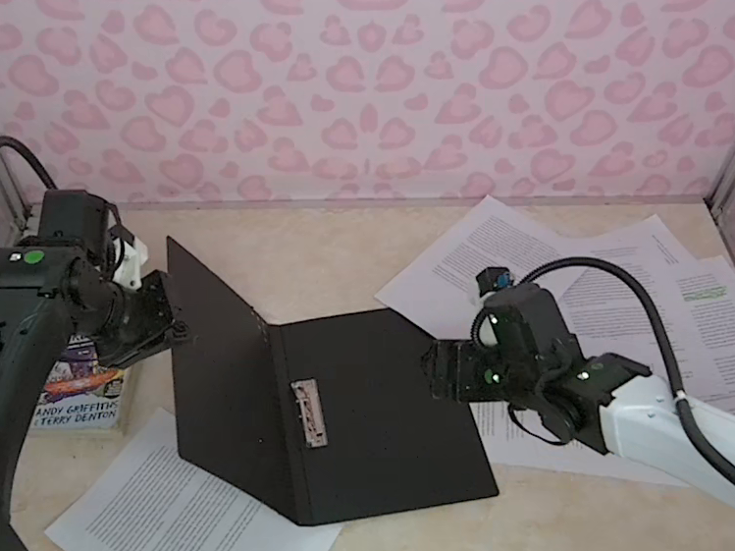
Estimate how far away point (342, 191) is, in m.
1.26
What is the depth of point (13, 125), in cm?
114.3
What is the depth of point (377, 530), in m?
0.89
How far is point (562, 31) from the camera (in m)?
1.03
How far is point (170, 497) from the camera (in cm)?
91.3
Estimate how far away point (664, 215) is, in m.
1.22
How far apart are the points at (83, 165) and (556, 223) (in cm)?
78.5
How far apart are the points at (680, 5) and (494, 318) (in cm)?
59.5
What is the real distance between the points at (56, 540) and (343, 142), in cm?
69.8
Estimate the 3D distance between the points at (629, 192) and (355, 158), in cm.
47.7
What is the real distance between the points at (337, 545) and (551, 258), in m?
0.56
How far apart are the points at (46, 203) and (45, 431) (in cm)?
41.3
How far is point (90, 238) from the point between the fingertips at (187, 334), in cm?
19.5
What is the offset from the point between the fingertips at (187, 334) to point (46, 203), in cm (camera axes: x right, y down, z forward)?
-9.4, -13.3, -17.1
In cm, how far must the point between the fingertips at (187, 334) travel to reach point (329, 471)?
25.7
